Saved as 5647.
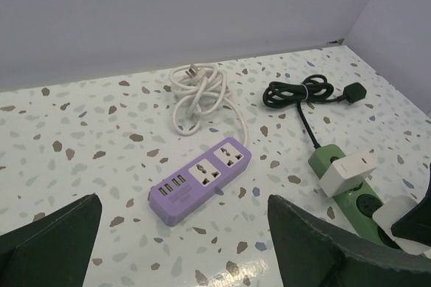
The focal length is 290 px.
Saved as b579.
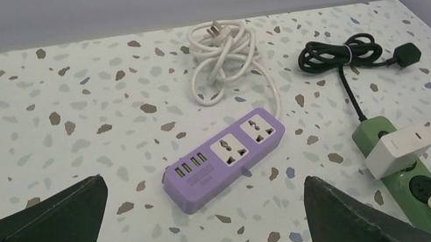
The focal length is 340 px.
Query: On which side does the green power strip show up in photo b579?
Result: right
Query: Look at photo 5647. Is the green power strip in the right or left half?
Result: right
